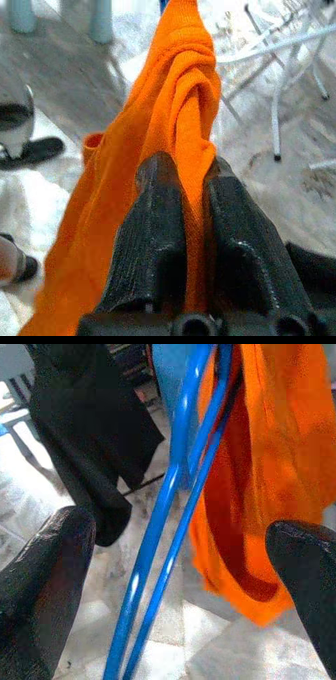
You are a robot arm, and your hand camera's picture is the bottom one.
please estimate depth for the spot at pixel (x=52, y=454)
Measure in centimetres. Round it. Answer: Around 64 cm.
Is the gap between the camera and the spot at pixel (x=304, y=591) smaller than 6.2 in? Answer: Yes.
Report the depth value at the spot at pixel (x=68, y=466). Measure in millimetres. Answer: Close to 661 mm.
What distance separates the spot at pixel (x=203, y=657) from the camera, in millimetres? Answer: 812 mm from the camera.
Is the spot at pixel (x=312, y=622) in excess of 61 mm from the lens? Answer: Yes.
